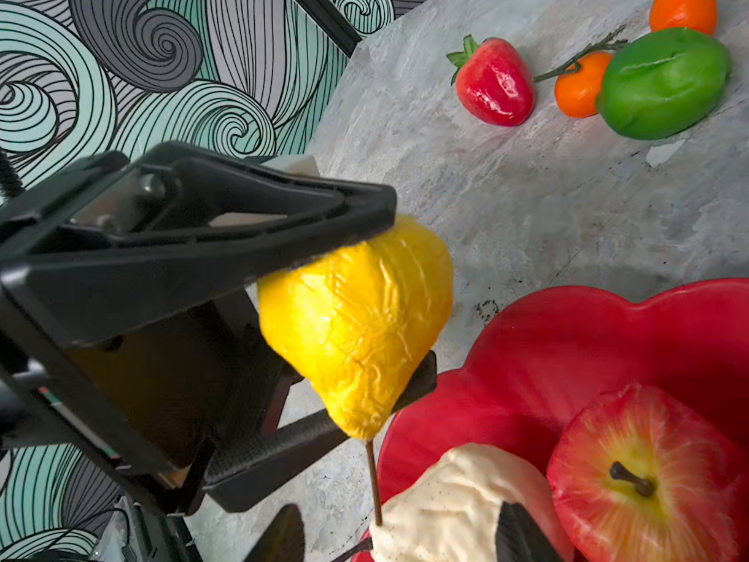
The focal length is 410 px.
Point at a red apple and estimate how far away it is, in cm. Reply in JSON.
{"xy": [657, 487], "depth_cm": 12.8}
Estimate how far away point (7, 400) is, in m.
0.12
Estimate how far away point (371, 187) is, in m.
0.11
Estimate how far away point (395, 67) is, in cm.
57.9
